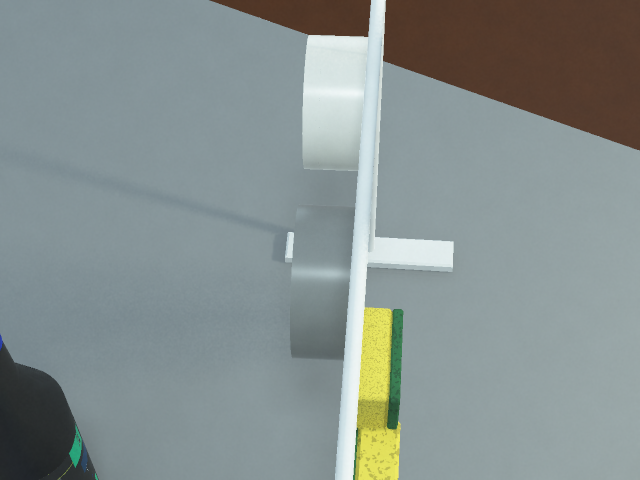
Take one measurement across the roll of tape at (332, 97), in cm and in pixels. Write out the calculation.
Actual size ≈ 9.3 cm
Edge pixels: (327, 169), (337, 36)
Apparent size = √((337 - 327)² + (169 - 36)²) = 133 px
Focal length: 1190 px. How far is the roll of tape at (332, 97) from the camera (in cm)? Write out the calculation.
Distance = focal length · actual size / apparent size = 1190 · 9.3 / 133 = 83.2 cm
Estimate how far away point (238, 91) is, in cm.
126.8
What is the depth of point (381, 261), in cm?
112.7
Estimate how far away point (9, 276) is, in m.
1.135
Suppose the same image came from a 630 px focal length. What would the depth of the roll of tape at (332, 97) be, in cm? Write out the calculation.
Distance = focal length · actual size / apparent size = 630 · 9.3 / 133 = 44.1 cm
